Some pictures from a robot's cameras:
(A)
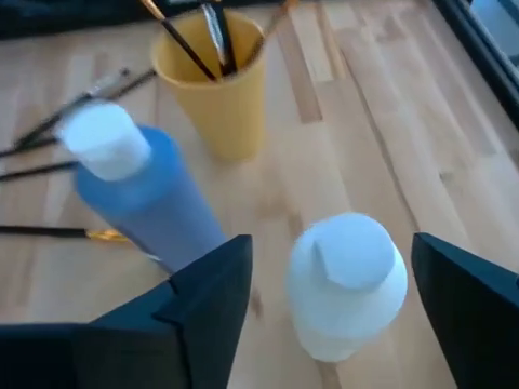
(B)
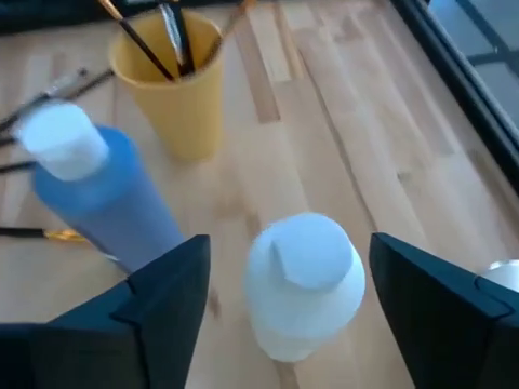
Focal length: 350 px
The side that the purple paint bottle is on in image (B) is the left.
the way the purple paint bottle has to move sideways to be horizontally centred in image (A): right.
